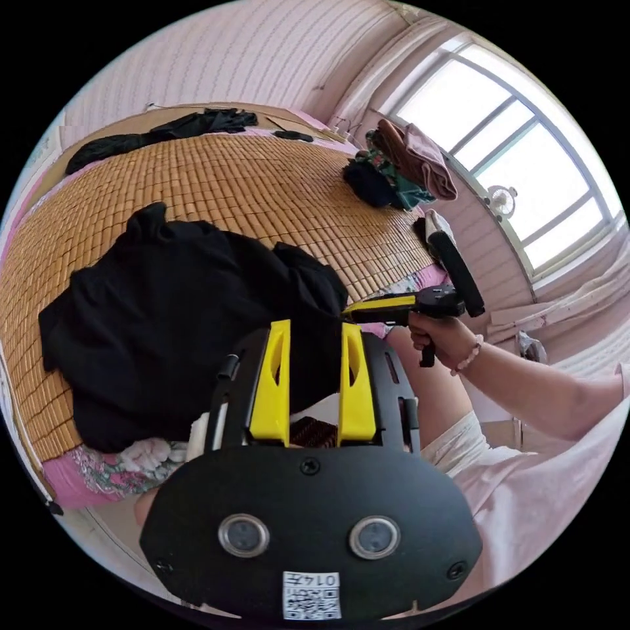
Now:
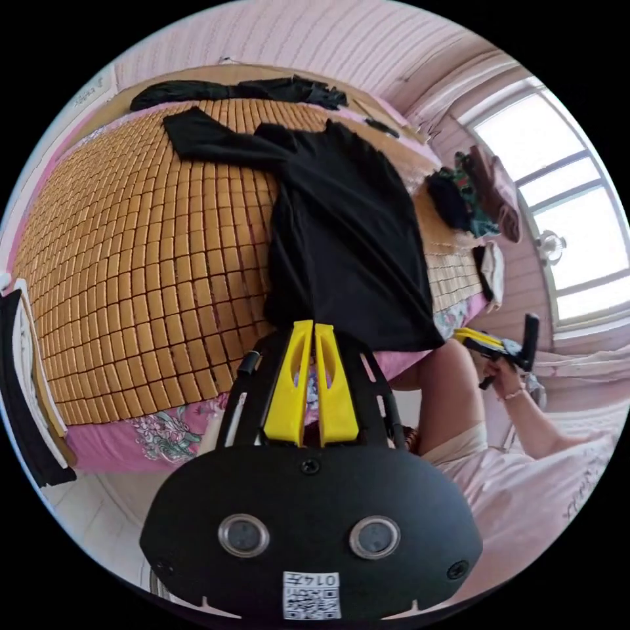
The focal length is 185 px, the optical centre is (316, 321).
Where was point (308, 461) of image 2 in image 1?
on the gripper
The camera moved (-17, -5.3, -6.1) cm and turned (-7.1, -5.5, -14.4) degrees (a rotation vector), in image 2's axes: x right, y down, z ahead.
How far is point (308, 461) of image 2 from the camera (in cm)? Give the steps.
Same point in image 1: it moves with the camera, so can't triangulate
Depth by eye ≈ 4.8 cm
